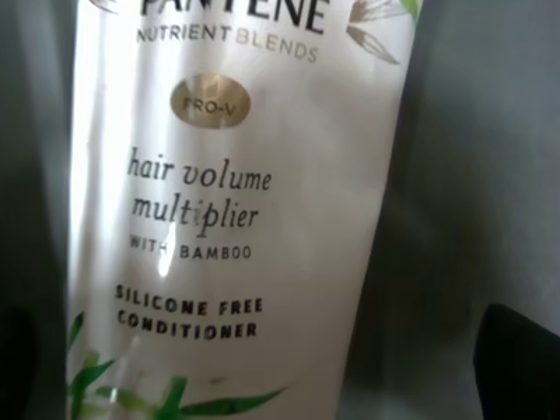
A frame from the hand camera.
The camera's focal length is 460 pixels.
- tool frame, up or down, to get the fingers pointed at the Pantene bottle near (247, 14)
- Up.
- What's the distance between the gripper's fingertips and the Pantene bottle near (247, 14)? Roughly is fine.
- 6 cm.
